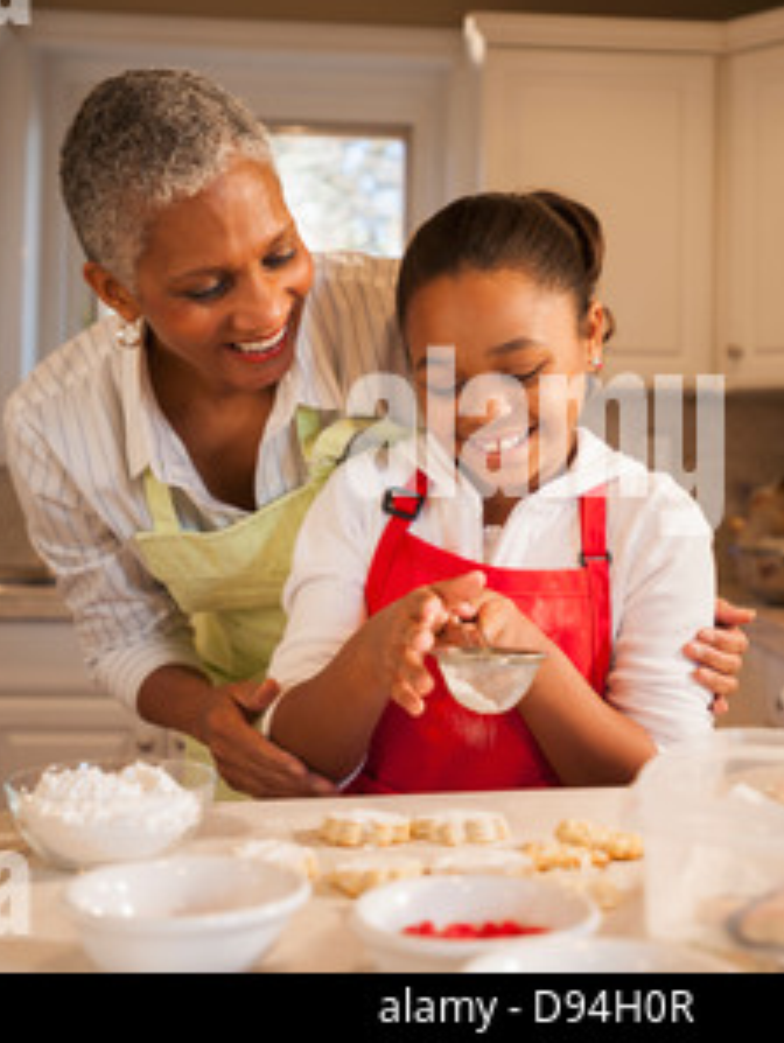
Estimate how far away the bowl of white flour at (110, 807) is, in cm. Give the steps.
Endpoints: (11, 817), (214, 795)
Actual size ≈ 13.1 cm
Size in the image = √((214 - 11)² + (817 - 795)²) = 204 px
Focal length ≈ 1270 px
Distance = focal length · actual size / size in the image = 1270 · 13.1 / 204 = 81.6 cm
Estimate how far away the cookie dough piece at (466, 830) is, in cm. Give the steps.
Endpoints: (411, 828), (509, 828)
Actual size ≈ 6.9 cm
Size in the image = 509 - 411 = 98 px
Distance = focal length · actual size / size in the image = 1270 · 6.9 / 98 = 89.4 cm
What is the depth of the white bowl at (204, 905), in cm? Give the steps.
Endpoints: (65, 902), (308, 902)
Actual size ≈ 12.2 cm
Size in the image = 308 - 65 = 243 px
Distance = focal length · actual size / size in the image = 1270 · 12.2 / 243 = 63.8 cm
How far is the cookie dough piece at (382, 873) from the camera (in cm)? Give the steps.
Endpoints: (332, 889), (417, 858)
Actual size ≈ 5.4 cm
Size in the image = √((417 - 332)² + (889 - 858)²) = 90 px
Distance = focal length · actual size / size in the image = 1270 · 5.4 / 90 = 76.2 cm
